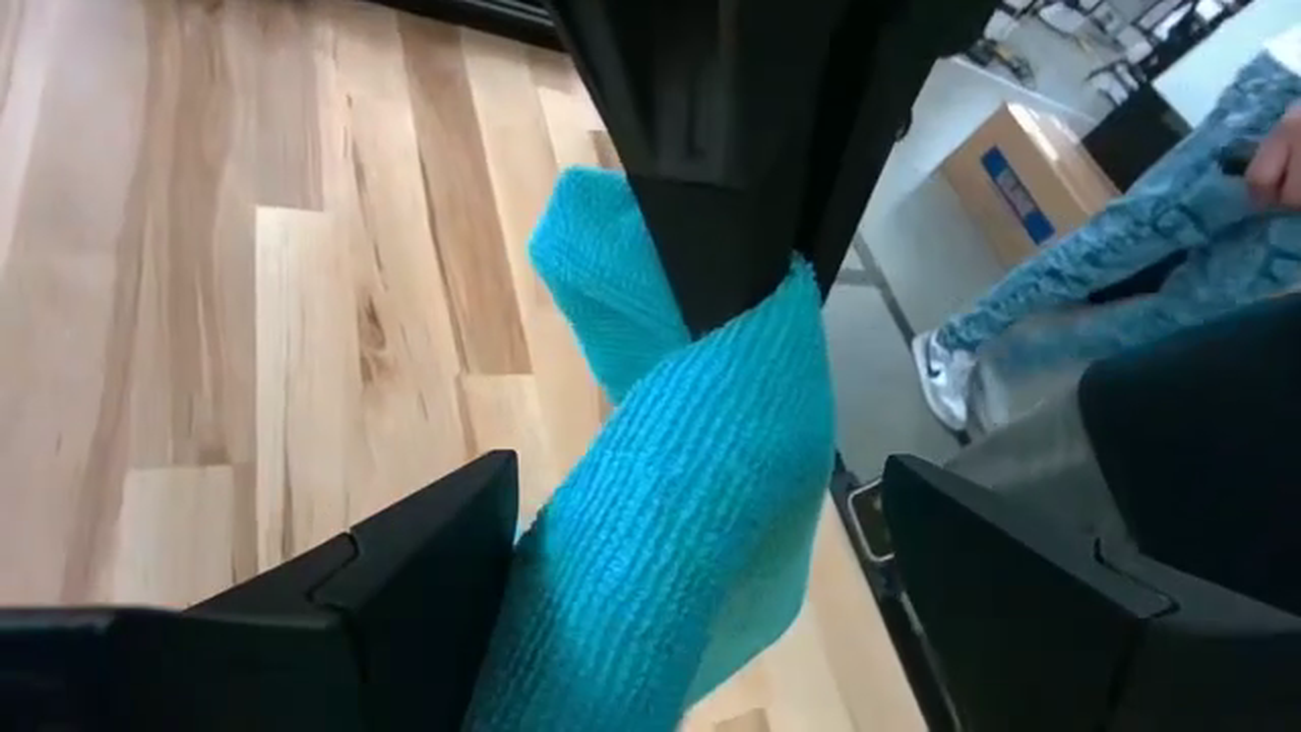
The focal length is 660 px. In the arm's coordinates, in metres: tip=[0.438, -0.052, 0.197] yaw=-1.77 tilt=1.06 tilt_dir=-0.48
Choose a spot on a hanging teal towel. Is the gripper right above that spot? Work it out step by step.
Hanging teal towel: at (692, 511)
Going straight down, the gripper lands at: (715, 486)
Gap right in the picture ≈ -0.014 m
Gap up in the picture ≈ -0.015 m
Picture right, in the arm's axes = (cos(yaw), sin(yaw)) = (cos(-1.77), sin(-1.77)) = (-0.198, -0.980)
Picture up, in the arm's axes = (-sin(yaw), cos(yaw)) = (0.980, -0.198)
Move = gap right · picture right + gap up · picture up = -0.014 · (-0.198, -0.980) + (-0.015) · (0.980, -0.198) = (-0.012, 0.017) m
New position = tip + move = (0.438, -0.052) + (-0.012, 0.017) = (0.426, -0.035) m
Length of the move = √((-0.012)² + 0.017²) = 0.021 m
Lined up (within 0.02 m)? 0.021 ≥ 0.02, so no
